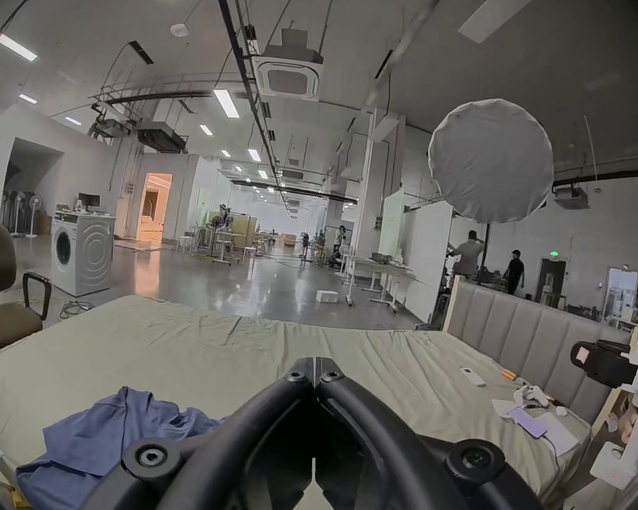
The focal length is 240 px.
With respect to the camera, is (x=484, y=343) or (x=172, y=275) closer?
(x=484, y=343)

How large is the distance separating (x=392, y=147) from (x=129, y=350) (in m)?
7.335

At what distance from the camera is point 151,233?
6.405 m

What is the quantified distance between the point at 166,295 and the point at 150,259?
8.096 ft

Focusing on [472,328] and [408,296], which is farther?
[408,296]

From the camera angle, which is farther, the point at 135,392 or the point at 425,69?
the point at 425,69

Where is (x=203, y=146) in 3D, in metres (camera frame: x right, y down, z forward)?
(-4.011, -3.822, 7.021)

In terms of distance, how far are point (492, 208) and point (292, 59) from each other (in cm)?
304.9

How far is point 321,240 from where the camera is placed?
7.776 metres

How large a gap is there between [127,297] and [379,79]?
5.325 meters

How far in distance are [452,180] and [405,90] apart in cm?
535.3

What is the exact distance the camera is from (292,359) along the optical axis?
0.830 m

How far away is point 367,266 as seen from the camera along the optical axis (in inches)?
147.37

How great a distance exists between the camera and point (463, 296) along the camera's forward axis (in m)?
1.280

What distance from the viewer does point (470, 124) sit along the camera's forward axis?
1050mm

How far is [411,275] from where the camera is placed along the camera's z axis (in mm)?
3670

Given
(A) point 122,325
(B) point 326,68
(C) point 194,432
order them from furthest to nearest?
1. (B) point 326,68
2. (A) point 122,325
3. (C) point 194,432

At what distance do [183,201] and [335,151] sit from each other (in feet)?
18.752

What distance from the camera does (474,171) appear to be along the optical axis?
1218 mm

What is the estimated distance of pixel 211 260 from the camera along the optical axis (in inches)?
215.22

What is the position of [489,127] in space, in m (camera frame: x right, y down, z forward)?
(0.979, -0.730, 0.987)

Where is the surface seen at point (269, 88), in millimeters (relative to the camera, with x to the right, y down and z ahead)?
(-791, -2709, 3153)

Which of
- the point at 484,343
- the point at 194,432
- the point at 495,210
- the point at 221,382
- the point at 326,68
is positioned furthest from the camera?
the point at 326,68
